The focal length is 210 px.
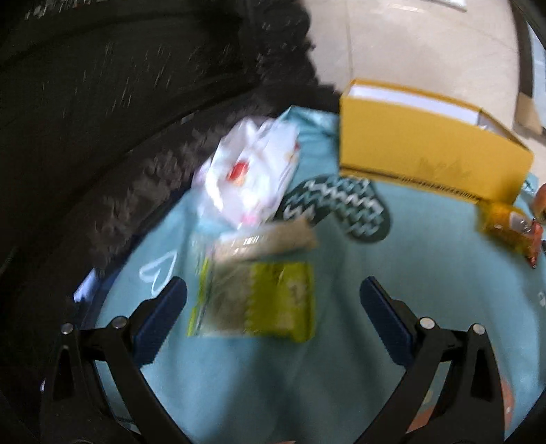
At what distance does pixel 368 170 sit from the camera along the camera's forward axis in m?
0.28

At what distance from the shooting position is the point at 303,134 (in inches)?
15.81

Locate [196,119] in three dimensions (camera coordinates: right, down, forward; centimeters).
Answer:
(-11.5, -15.5, 28.4)

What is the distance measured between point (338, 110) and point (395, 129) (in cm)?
20.6

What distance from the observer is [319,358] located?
0.14m

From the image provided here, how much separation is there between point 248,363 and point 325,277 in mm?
104

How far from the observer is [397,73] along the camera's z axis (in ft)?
1.10

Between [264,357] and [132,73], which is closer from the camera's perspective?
[264,357]

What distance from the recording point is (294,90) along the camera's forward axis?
1.288ft

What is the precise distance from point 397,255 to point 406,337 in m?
0.16

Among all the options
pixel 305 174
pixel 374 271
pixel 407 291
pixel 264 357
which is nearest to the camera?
pixel 264 357

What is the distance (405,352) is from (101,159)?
27.9 centimetres

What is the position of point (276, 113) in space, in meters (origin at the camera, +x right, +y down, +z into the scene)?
(0.007, -0.240, 0.434)

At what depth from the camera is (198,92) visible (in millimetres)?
279

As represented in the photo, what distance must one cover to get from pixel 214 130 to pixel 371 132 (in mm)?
229

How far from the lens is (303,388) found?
4.79 inches

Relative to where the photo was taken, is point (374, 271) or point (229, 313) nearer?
point (229, 313)

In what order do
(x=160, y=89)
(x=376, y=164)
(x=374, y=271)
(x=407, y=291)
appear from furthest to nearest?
(x=376, y=164) > (x=160, y=89) > (x=374, y=271) > (x=407, y=291)

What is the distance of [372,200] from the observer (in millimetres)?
259

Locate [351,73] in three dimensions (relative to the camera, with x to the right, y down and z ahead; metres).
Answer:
(0.182, -0.341, 0.385)

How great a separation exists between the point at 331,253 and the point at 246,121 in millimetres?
193

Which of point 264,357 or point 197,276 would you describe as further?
point 197,276

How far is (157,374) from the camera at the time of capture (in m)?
0.13
